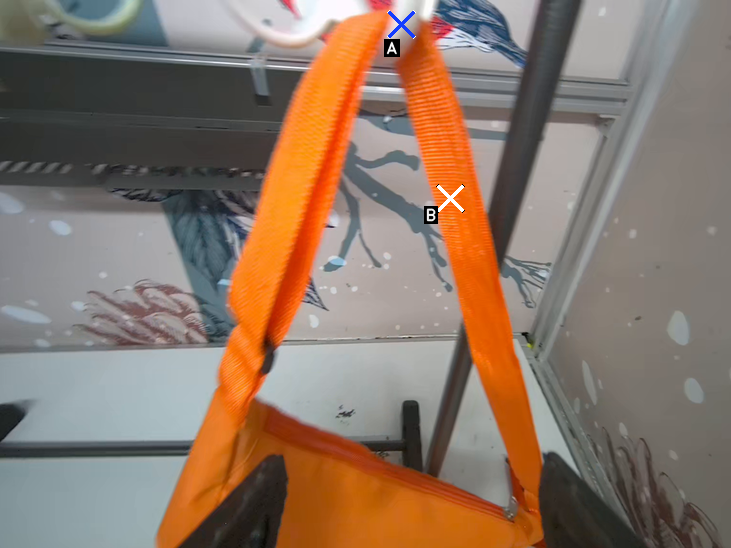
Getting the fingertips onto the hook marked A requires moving 0.4cm left, 11.2cm up and 7.1cm forward.
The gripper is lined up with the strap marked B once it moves 1.6cm right and 5.6cm up.
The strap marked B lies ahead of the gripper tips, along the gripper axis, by 8.0cm.
